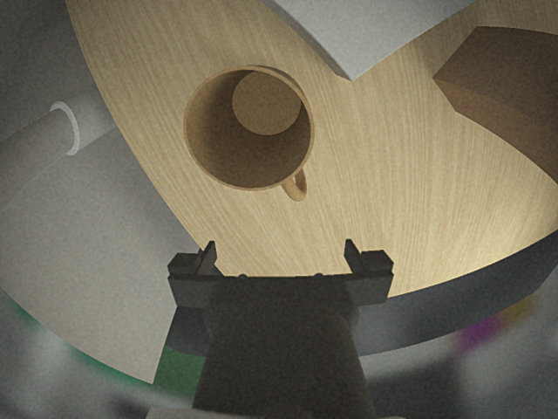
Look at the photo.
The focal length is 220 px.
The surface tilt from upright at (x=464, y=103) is 0°.
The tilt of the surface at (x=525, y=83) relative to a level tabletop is 90°.
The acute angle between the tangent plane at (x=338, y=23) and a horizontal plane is 0°.
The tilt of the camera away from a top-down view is 39°.
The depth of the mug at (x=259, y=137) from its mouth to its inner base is 94 mm.
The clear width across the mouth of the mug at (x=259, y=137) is 76 mm.
